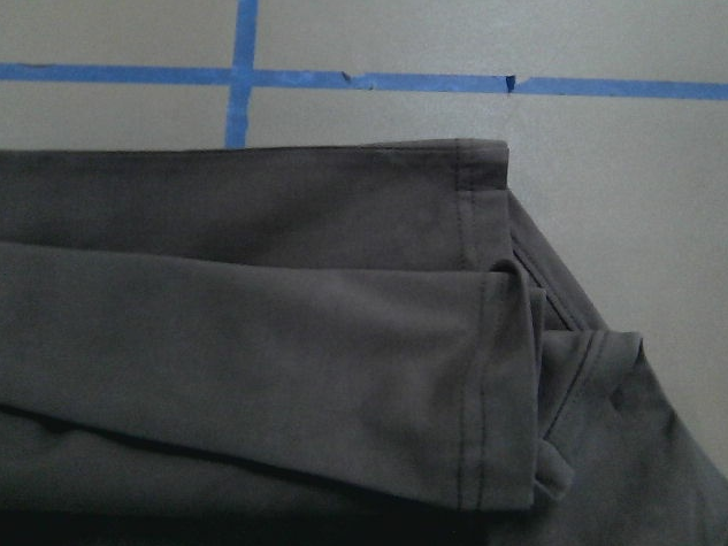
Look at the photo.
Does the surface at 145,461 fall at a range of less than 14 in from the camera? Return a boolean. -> true
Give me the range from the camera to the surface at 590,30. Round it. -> I'd say 11 in.
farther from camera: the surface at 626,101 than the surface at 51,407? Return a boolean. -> true
